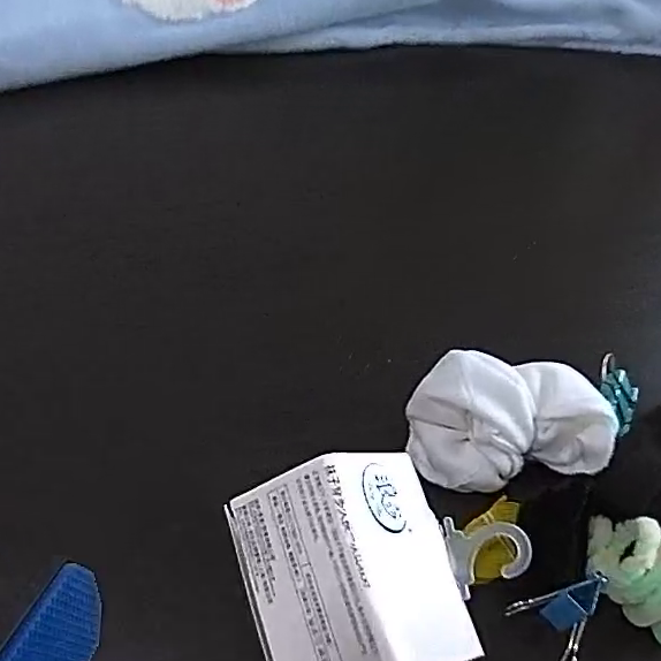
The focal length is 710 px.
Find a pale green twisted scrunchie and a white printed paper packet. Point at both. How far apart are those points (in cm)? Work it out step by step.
Pale green twisted scrunchie: at (644, 564), depth ≈ 21.0 cm
White printed paper packet: at (356, 587), depth ≈ 17.4 cm
Difference in the image plane ≈ 9.0 cm
Depth difference = 21.0 - 17.4 = 3.6 cm
Total distance = √(difference in the image plane² + depth difference²) = √(9.0² + 3.6²) = 9.7 cm
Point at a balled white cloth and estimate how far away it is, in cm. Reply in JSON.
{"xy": [506, 420], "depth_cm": 22.7}
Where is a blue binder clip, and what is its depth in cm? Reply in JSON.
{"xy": [569, 610], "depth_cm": 21.0}
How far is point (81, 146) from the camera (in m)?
0.308
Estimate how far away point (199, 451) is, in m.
0.238
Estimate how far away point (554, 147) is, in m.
0.358
